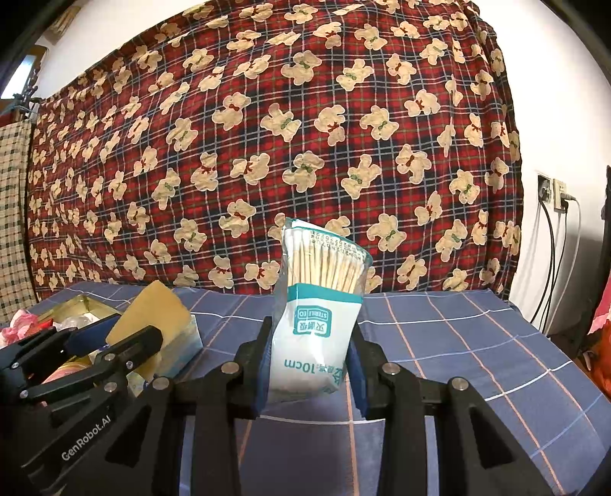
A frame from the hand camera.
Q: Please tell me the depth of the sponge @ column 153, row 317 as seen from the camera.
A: 12.8 centimetres
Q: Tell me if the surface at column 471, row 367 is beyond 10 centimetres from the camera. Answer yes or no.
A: yes
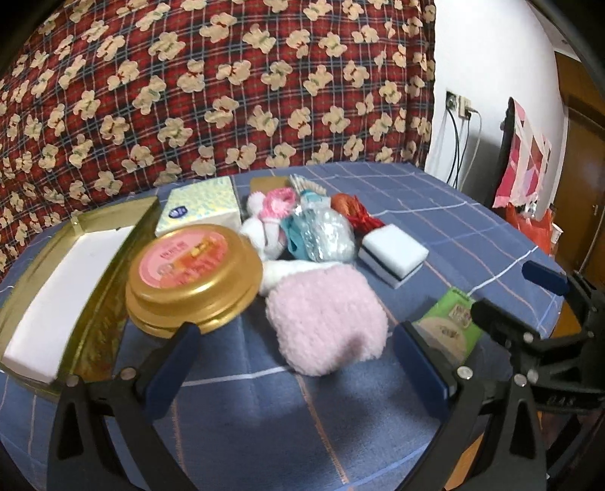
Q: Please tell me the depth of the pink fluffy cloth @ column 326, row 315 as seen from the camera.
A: 13.8 centimetres
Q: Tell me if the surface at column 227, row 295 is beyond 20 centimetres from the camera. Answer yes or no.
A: no
